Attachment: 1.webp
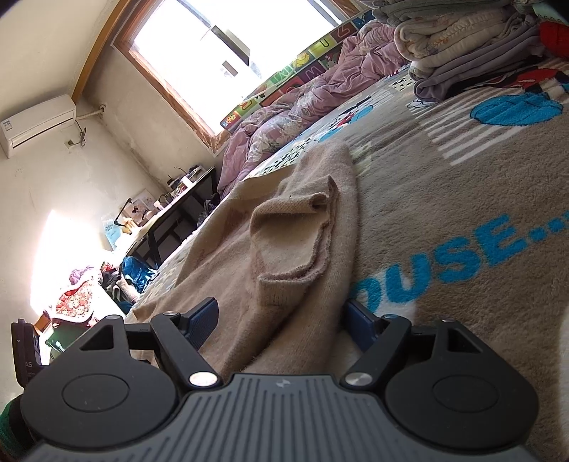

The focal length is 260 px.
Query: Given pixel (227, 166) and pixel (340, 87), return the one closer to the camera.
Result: pixel (340, 87)
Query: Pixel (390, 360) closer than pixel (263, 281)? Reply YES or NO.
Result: YES
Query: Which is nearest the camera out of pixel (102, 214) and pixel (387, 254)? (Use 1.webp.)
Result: pixel (387, 254)
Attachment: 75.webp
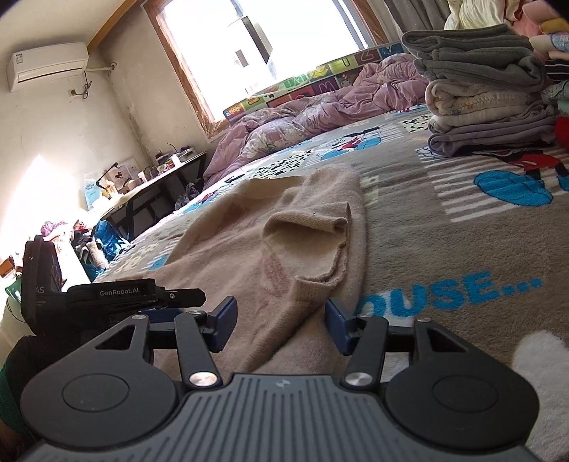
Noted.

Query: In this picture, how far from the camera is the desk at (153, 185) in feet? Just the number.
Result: 5.3
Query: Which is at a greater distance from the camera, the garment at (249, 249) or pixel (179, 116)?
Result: pixel (179, 116)
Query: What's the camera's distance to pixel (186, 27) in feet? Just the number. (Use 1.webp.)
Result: 4.9
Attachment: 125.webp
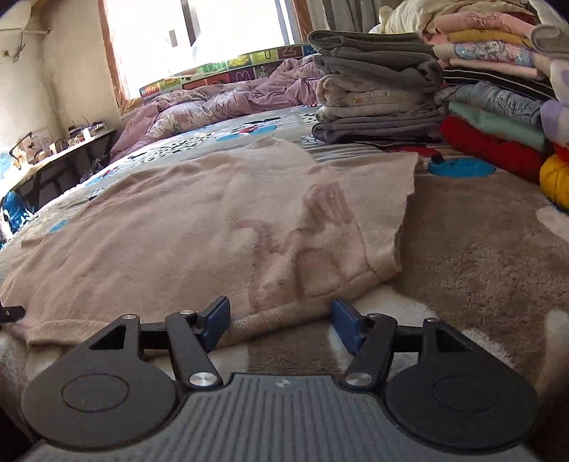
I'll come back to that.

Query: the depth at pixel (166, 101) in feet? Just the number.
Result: 4.8
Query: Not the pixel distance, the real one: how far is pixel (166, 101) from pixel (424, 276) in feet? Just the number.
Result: 6.0
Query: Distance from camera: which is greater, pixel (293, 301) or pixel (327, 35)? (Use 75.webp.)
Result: pixel (327, 35)
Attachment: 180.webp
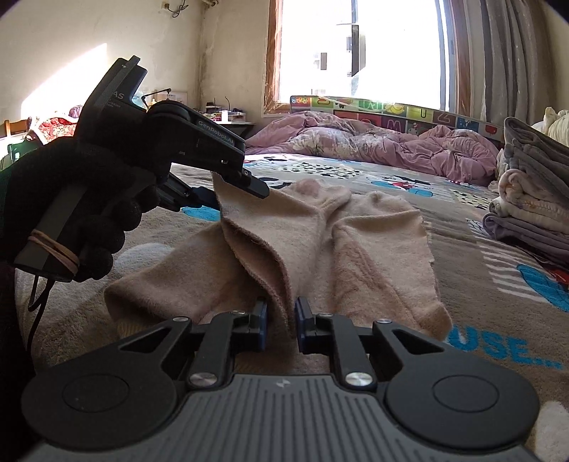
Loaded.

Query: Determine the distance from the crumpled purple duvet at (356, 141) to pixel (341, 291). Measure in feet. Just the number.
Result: 4.7
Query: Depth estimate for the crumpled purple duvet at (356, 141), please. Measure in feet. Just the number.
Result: 4.7
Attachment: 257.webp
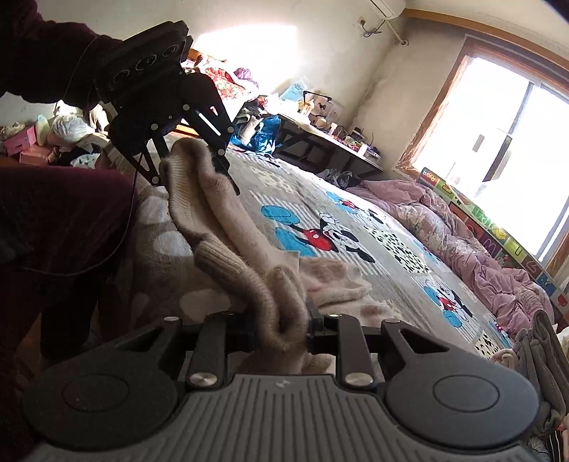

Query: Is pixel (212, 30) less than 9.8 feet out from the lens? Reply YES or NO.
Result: YES
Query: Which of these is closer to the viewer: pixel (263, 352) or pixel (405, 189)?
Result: pixel (263, 352)
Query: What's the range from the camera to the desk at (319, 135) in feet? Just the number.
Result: 5.3
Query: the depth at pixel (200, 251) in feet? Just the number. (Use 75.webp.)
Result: 1.3
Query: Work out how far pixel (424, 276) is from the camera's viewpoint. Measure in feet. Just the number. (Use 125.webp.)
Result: 0.5
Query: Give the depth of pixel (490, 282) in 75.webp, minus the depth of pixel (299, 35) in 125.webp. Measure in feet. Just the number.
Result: -4.3
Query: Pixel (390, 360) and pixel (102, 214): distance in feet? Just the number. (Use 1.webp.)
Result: 7.6
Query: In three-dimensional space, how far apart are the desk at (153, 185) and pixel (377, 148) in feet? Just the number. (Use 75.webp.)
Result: 5.0
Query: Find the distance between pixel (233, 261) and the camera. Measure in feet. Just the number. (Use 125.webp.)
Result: 0.6
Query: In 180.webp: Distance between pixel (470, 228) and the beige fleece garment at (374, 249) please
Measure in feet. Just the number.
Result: 1.0
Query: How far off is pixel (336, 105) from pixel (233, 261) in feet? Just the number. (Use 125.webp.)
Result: 1.3
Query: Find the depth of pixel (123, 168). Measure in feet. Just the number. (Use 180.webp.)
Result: 0.5
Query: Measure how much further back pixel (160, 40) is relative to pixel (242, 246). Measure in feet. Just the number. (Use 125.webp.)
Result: 4.0
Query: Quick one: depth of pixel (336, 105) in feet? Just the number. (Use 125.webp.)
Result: 1.5
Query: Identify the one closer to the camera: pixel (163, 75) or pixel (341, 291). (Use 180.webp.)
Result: pixel (341, 291)
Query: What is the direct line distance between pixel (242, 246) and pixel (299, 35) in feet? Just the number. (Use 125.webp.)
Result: 6.3
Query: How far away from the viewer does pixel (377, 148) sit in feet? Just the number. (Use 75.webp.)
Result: 1.9
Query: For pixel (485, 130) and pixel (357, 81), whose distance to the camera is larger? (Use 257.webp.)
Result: pixel (357, 81)
